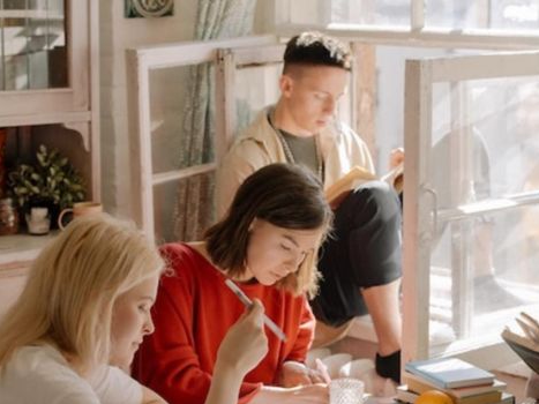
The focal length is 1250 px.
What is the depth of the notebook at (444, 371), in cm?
241.2
